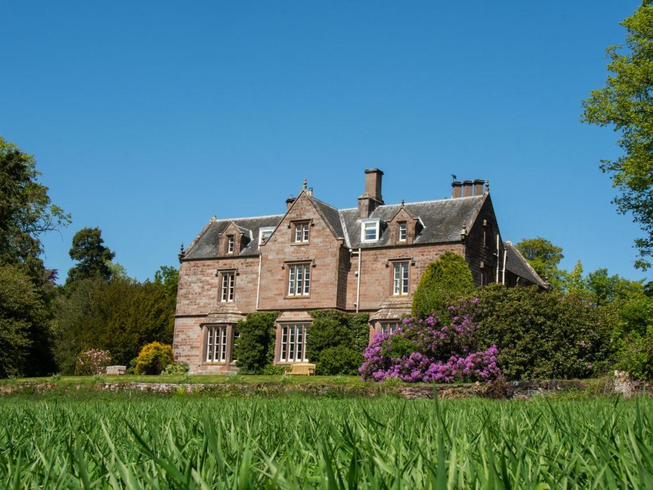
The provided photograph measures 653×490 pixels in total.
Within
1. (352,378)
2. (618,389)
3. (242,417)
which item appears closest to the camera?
(242,417)

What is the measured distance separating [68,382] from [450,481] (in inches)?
1074

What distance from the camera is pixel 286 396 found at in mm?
11285

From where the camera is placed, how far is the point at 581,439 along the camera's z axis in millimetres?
2964

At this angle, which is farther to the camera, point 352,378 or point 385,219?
point 385,219

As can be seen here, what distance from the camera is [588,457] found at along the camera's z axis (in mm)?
2451

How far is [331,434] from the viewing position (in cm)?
304

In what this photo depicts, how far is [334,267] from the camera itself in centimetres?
3734

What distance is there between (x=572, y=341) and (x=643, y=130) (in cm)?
909

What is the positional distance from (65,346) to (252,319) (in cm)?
1591

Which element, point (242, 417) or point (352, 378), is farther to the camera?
point (352, 378)

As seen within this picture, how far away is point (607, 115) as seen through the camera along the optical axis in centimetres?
2907

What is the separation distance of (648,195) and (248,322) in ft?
70.4

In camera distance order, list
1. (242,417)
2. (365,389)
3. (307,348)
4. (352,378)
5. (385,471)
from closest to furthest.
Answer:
1. (385,471)
2. (242,417)
3. (365,389)
4. (352,378)
5. (307,348)

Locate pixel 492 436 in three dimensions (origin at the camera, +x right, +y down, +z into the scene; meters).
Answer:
(0.73, 0.84, 3.02)

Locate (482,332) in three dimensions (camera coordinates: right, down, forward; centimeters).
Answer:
(601, 338, 2635)

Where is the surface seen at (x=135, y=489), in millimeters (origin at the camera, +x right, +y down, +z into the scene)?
(-433, 555, 1569)

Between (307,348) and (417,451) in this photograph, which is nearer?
(417,451)

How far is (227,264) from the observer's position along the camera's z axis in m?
41.3

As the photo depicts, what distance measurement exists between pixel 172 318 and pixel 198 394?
28.8m

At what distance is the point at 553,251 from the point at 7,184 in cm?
4345

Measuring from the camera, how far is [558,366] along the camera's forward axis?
24281 millimetres

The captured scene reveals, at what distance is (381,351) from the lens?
30075 millimetres
